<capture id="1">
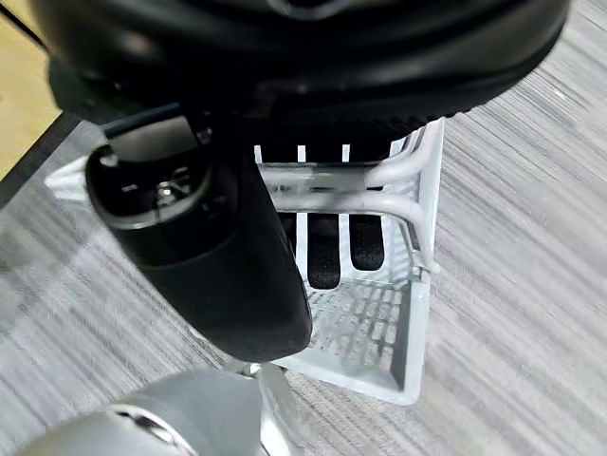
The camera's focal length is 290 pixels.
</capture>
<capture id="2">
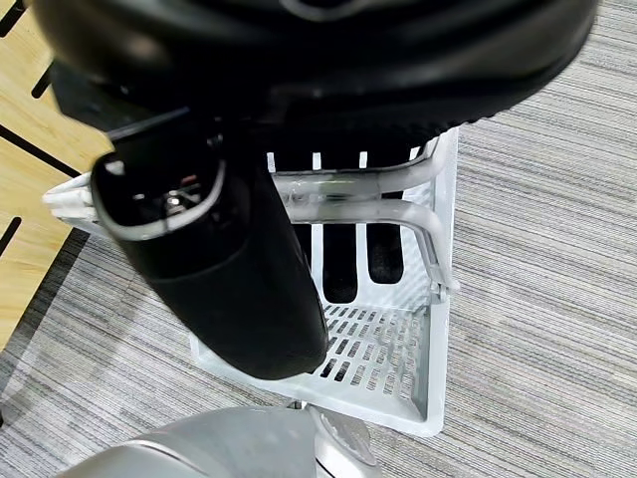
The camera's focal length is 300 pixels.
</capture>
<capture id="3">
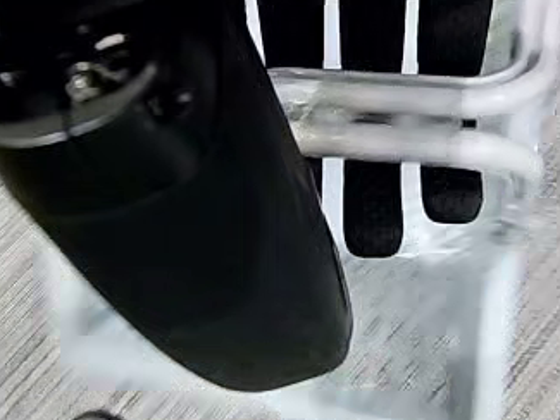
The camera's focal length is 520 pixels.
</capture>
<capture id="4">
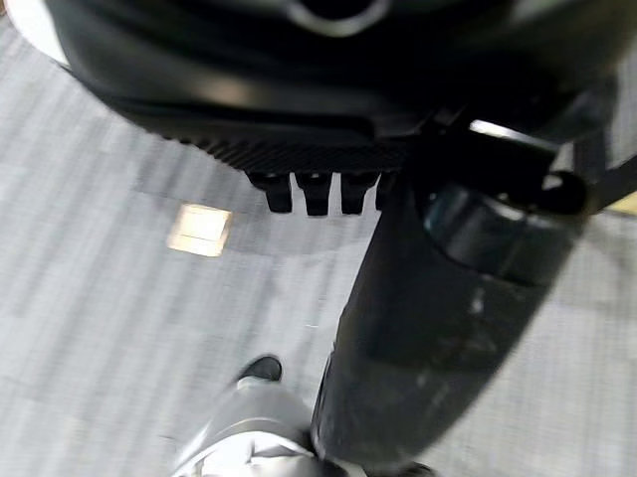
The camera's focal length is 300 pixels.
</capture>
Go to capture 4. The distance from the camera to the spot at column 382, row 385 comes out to 0.07 metres.
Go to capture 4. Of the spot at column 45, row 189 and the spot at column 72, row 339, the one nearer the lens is the spot at column 72, row 339.
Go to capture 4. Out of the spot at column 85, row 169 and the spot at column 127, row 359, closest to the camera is the spot at column 127, row 359.
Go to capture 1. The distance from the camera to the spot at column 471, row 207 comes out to 0.62 metres.
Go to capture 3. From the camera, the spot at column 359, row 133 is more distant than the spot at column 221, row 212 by 0.04 metres.
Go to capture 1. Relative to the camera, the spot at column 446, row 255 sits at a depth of 0.61 metres.
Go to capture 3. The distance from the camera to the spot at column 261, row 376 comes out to 0.09 metres.
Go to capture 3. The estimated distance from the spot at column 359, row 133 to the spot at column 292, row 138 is 0.03 metres.
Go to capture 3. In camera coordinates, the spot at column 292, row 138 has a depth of 0.08 metres.
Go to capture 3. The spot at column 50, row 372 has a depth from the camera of 0.66 metres.
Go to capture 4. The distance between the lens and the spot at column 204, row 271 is 0.63 metres.
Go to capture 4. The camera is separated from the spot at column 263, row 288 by 0.62 metres.
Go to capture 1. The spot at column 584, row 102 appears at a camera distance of 0.64 metres.
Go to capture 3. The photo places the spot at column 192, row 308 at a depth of 0.07 metres.
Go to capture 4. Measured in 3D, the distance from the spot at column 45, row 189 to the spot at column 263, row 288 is 0.59 metres.
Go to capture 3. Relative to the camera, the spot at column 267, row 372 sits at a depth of 0.09 metres.
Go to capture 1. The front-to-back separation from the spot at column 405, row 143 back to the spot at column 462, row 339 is 0.49 metres.
